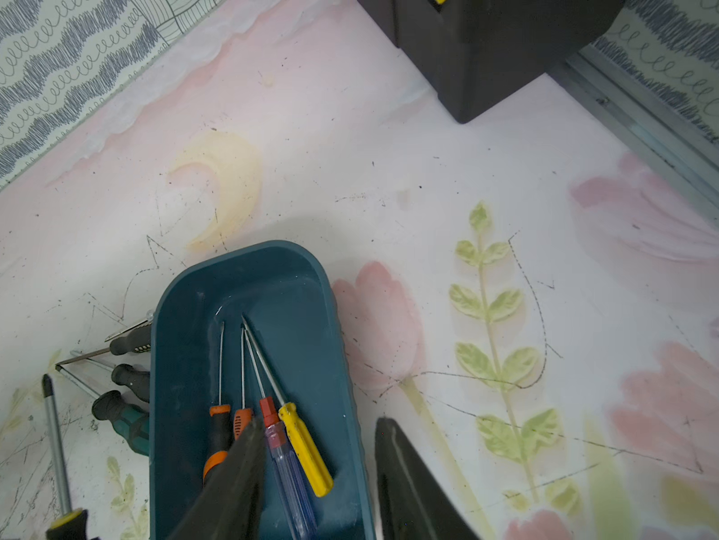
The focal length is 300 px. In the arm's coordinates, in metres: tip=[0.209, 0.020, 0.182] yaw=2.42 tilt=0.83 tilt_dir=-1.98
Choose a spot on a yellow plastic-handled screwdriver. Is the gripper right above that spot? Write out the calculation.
Yellow plastic-handled screwdriver: pixel (316, 471)
Going straight down, the gripper lands at: (385, 396)
Error right in the image ≈ -0.056 m
Error up in the image ≈ -0.052 m
Image right, in the arm's axes = (cos(yaw), sin(yaw)) = (cos(2.42), sin(2.42)) = (-0.751, 0.661)
Image up, in the arm's axes = (-sin(yaw), cos(yaw)) = (-0.661, -0.751)
Move = error right * image right + error up * image up = -0.056 * (-0.751, 0.661) + (-0.052) * (-0.661, -0.751) = (0.076, 0.002) m
Target = tip + move = (0.209, 0.020) + (0.076, 0.002) = (0.285, 0.022) m
Length of the move = sqrt(0.076^2 + 0.002^2) = 0.076 m
Lined up (within 0.02 m)? 0.076 >= 0.02, so no
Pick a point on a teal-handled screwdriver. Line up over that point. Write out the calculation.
Teal-handled screwdriver: pixel (127, 417)
Going straight down, the gripper lands at: (385, 396)
Error right in the image ≈ -0.245 m
Error up in the image ≈ -0.023 m
Image right, in the arm's axes = (cos(yaw), sin(yaw)) = (cos(2.42), sin(2.42)) = (-0.751, 0.661)
Image up, in the arm's axes = (-sin(yaw), cos(yaw)) = (-0.661, -0.751)
Move = error right * image right + error up * image up = -0.245 * (-0.751, 0.661) + (-0.023) * (-0.661, -0.751) = (0.199, -0.145) m
Target = tip + move = (0.209, 0.020) + (0.199, -0.145) = (0.408, -0.125) m
Length of the move = sqrt(0.199^2 + (-0.145)^2) = 0.246 m
Lined up before the move (within 0.02 m)? 0.246 >= 0.02, so no
